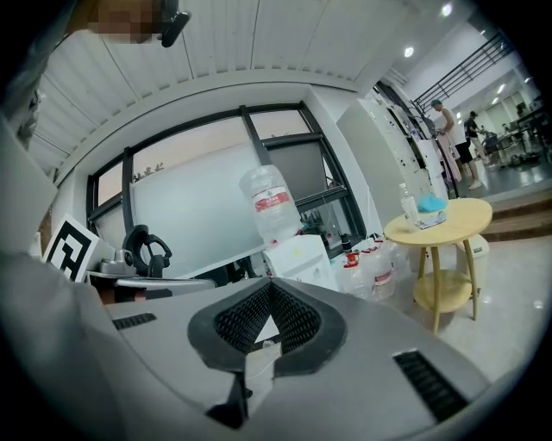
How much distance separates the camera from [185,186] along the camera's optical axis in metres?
1.231

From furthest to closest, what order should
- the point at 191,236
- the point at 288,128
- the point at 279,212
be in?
1. the point at 288,128
2. the point at 191,236
3. the point at 279,212

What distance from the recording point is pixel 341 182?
5.140 ft

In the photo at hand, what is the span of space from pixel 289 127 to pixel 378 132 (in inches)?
46.00

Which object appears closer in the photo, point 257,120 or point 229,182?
point 229,182

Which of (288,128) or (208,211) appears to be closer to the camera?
(208,211)

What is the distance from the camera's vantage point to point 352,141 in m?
1.238

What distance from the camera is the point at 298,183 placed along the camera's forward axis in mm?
1537

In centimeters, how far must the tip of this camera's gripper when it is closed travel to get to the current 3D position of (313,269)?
65.8

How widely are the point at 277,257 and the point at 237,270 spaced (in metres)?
1.137

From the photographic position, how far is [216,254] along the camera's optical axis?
1234 millimetres

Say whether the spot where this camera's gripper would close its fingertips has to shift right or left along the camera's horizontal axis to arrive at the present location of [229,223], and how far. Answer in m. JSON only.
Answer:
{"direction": "left", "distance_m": 0.451}

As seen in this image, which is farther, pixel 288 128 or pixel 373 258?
pixel 288 128

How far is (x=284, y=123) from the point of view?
164.1cm

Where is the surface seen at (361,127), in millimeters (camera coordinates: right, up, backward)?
(911, 932, -1042)

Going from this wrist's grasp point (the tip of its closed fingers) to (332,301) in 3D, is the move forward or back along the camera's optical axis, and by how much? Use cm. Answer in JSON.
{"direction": "back", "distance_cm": 4.5}

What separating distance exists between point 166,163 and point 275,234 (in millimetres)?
1571

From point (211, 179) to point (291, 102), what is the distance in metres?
1.719

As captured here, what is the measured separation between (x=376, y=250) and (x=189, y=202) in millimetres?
1878

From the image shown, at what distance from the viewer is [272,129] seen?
1.585 metres

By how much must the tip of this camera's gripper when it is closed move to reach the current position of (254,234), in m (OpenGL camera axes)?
(-0.206, -0.140, -1.229)

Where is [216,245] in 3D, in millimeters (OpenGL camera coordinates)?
(-594, -303, -1241)

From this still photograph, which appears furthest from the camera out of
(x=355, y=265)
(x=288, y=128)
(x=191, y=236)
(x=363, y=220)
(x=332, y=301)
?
(x=288, y=128)

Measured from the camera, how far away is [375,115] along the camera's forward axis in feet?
3.004

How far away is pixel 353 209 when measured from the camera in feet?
5.116

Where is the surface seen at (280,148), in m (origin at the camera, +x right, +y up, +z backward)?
(0.080, 0.850, -1.516)

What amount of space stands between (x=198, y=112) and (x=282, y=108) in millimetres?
1190
